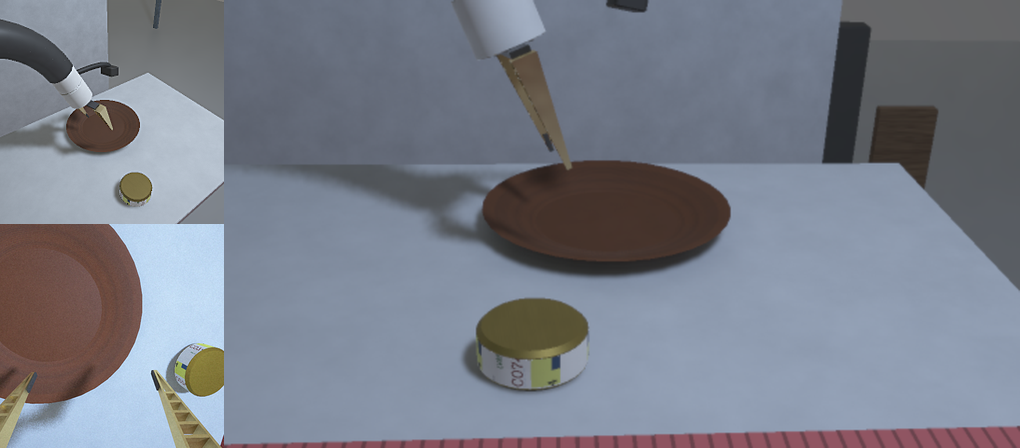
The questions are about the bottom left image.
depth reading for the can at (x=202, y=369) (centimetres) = 24.8
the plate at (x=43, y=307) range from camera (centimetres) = 19.8
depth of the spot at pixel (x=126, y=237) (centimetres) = 21.2
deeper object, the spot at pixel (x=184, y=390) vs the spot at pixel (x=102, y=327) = spot at pixel (x=184, y=390)
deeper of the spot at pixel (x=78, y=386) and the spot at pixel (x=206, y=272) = spot at pixel (x=206, y=272)
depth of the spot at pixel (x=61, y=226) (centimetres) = 17.9
